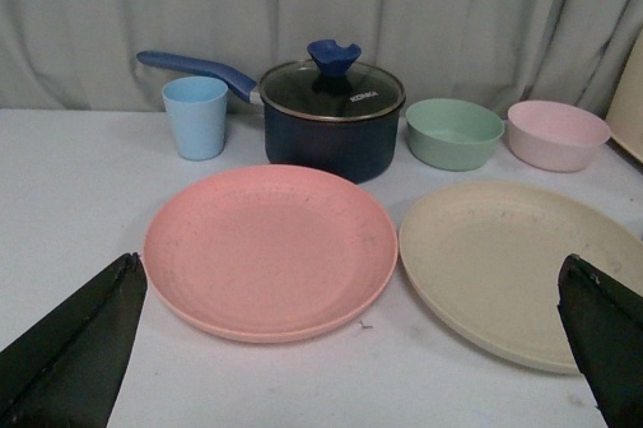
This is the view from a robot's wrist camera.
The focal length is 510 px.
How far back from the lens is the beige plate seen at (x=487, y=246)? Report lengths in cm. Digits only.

48.3

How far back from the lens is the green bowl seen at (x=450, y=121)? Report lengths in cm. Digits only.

67.7

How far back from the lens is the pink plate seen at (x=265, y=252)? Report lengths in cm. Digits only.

47.5

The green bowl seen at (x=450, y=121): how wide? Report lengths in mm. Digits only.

112

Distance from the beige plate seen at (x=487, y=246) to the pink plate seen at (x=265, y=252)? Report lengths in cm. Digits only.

21.1

